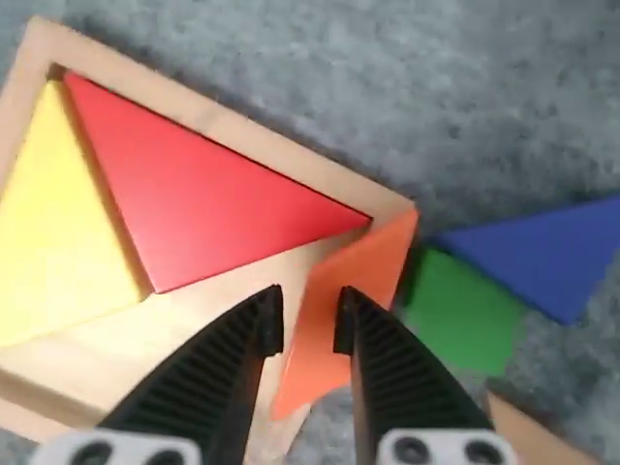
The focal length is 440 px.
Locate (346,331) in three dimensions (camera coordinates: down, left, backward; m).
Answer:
(0.027, -0.011, -0.114)

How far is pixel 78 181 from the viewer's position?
0.424 ft

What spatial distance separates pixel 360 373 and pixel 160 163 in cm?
8.1

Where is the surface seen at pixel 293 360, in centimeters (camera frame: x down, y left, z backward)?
(4.2, 0.4, -13.7)

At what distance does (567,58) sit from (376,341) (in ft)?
0.325

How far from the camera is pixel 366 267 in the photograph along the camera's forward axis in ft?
0.431

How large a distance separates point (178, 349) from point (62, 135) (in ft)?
0.241

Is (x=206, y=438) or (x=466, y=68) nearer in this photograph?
(x=206, y=438)

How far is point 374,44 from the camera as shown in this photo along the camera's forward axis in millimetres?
129

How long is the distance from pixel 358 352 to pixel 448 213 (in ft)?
0.195

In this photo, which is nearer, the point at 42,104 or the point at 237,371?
the point at 237,371

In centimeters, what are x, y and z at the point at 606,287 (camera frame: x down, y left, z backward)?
(1.9, -9.5, -13.8)

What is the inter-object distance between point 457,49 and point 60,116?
0.116 meters

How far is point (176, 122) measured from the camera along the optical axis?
127 millimetres

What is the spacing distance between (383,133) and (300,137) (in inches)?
0.98

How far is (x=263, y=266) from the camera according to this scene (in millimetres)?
139

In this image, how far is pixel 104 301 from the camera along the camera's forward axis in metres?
0.134

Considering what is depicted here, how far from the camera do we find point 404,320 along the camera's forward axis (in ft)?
0.471

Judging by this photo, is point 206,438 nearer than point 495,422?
Yes

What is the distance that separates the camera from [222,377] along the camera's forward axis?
0.091 meters

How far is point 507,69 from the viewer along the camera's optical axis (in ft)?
0.422
